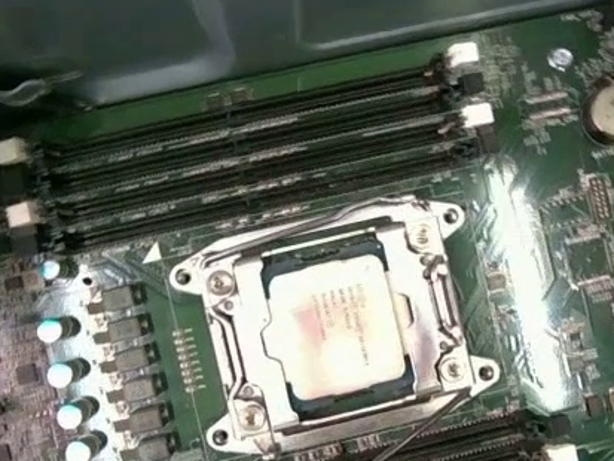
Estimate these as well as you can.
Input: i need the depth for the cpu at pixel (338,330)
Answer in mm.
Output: 195
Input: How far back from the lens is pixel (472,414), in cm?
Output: 19.9
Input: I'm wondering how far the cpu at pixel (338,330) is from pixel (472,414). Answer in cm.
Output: 5.7
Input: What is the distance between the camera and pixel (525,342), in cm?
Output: 20.2
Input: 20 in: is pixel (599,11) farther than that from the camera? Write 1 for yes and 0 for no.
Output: 0
